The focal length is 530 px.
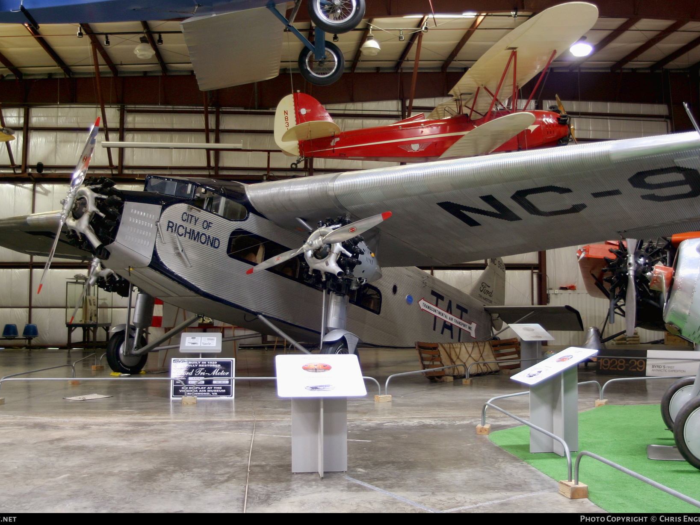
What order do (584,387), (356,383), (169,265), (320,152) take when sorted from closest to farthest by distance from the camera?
(356,383)
(169,265)
(584,387)
(320,152)

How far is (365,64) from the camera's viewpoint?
24.7 metres

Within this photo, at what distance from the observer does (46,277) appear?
2376 cm

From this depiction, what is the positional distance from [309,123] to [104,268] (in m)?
6.32

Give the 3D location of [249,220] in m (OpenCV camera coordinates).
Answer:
(-2.00, -0.83, 10.52)

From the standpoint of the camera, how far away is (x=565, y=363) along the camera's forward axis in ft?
17.3

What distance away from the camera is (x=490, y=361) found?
11280 millimetres

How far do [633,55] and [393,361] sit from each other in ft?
59.6

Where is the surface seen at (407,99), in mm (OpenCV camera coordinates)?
(2734, -7720, 25310)

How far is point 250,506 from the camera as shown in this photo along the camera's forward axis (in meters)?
3.84

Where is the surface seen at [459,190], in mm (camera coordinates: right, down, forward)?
(1748, -1144, 8546)

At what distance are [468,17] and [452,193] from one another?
14344 millimetres

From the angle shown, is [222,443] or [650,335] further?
[650,335]

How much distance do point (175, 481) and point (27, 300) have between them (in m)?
23.5

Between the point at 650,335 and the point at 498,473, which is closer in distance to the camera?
the point at 498,473

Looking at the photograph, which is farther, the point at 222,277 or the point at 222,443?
the point at 222,277

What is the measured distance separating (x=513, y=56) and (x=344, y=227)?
753cm

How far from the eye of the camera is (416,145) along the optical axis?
15137 millimetres

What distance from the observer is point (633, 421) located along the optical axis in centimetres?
727

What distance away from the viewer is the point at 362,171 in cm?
926

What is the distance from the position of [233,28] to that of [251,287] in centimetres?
519

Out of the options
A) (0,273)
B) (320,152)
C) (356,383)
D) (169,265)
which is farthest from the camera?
(0,273)

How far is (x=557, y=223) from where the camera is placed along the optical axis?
9.30 metres
